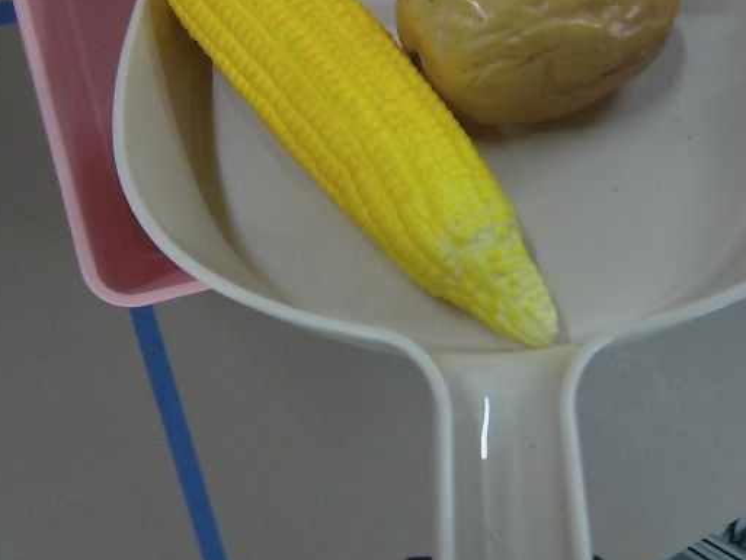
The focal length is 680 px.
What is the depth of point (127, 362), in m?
0.312
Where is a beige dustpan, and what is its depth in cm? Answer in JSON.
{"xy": [688, 214], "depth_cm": 20.7}
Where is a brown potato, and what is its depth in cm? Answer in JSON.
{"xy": [543, 16], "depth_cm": 19.6}
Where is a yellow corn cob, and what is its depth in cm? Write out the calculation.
Position in the image: (339, 111)
Endpoints: (294, 156), (408, 61)
Apparent size = √((408 - 294)² + (156 - 61)²) = 148 px
Real size ≈ 4.3 cm
Depth = focal length · real size / apparent size = 680 · 4.3 / 148 = 19.8 cm
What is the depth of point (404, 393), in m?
0.370
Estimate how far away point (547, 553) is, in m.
0.127
